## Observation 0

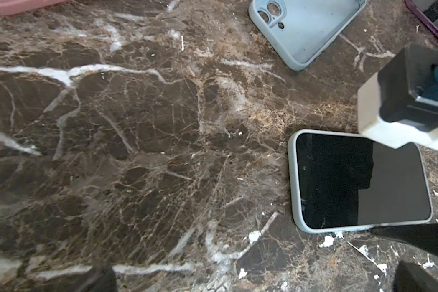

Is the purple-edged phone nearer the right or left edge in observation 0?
right
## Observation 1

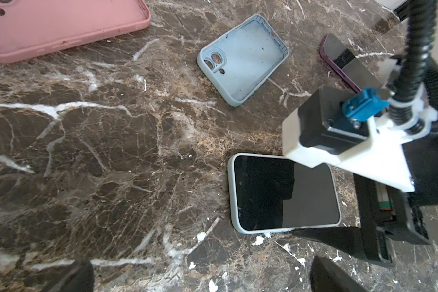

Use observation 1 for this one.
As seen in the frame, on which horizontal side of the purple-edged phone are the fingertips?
left
